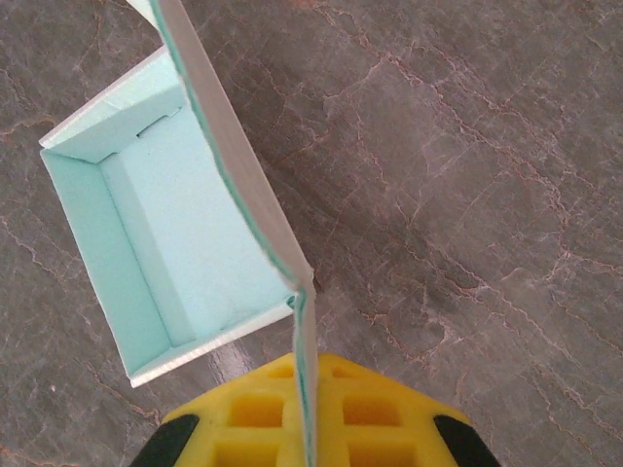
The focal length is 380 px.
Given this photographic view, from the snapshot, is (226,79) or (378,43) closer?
(378,43)

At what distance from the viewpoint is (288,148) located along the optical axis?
23.0 cm

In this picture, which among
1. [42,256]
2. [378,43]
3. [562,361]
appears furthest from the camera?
[42,256]

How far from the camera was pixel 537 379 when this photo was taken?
0.654ft

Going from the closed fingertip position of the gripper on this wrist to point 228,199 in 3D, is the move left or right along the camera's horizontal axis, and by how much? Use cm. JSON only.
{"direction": "left", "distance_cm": 5.4}

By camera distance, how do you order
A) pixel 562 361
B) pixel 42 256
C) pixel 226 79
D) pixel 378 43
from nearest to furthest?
pixel 562 361, pixel 378 43, pixel 226 79, pixel 42 256

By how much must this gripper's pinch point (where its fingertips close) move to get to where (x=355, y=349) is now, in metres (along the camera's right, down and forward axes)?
(0.023, 0.034, 0.127)

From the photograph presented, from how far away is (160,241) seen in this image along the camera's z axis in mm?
246

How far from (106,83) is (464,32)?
0.231 metres

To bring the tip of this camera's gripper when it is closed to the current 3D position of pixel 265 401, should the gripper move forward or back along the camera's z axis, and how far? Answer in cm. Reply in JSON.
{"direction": "back", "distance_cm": 2.2}

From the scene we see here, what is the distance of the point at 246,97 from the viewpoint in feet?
0.773

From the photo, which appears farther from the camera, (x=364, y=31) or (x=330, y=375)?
(x=364, y=31)

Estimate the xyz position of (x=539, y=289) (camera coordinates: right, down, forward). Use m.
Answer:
(0.119, 0.031, 0.200)

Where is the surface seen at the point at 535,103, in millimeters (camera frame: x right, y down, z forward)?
(117, -67, 201)

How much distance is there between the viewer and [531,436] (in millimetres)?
200

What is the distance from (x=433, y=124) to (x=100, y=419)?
0.287m

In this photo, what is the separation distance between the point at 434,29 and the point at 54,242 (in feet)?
0.934

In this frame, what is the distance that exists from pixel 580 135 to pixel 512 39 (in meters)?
0.063

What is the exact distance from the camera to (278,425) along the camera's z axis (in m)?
0.072

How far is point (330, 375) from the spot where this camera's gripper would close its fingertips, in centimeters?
1.4

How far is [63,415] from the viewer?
26.3cm

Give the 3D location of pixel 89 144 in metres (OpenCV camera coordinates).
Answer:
(-0.141, -0.054, 0.235)

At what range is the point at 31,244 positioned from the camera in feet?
0.888

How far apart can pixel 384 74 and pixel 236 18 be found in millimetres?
101

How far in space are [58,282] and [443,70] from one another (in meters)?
0.287

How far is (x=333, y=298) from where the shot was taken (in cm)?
22.3
